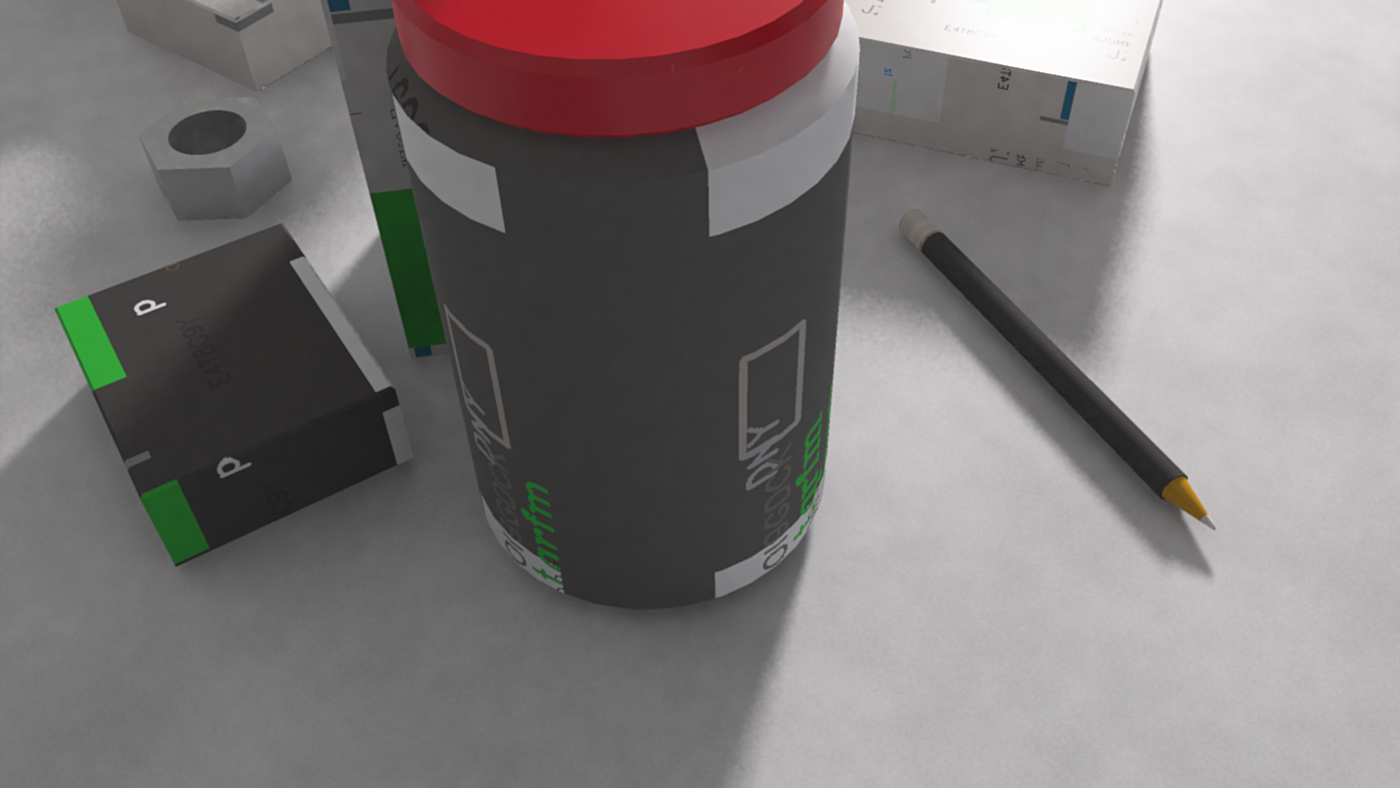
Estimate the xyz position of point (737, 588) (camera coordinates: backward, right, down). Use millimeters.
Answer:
(-310, 9, 46)

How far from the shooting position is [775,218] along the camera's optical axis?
0.23m

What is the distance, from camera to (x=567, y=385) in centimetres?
25.4

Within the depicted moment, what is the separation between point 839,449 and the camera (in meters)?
0.35

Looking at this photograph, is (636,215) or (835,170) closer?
(636,215)

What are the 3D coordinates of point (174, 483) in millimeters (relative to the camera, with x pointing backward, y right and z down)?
(-308, -124, 21)

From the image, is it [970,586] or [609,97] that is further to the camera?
[970,586]

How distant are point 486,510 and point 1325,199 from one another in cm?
28.5

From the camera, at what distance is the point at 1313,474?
33.9 cm

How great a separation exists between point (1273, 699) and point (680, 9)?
20.3cm

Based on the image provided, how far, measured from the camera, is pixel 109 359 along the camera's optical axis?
33.6 cm

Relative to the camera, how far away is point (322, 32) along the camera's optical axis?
0.48 metres

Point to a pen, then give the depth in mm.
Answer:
(1055, 367), 356 mm

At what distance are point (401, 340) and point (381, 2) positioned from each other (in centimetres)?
11.3

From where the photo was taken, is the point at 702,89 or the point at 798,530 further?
the point at 798,530

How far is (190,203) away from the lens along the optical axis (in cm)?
41.5

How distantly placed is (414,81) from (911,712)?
0.566 feet

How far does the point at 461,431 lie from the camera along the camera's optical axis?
0.35m
